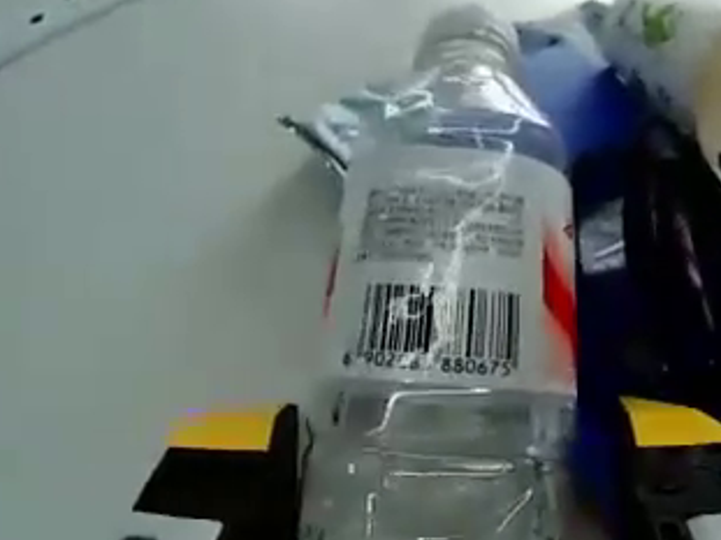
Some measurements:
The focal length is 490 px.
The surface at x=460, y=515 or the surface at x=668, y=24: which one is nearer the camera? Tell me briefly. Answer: Closer: the surface at x=460, y=515
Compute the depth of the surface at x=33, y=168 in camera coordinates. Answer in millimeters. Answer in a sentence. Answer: The depth is 165 mm.
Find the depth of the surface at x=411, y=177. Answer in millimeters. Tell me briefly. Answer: Estimated at 96 mm.
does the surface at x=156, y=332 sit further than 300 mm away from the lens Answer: no
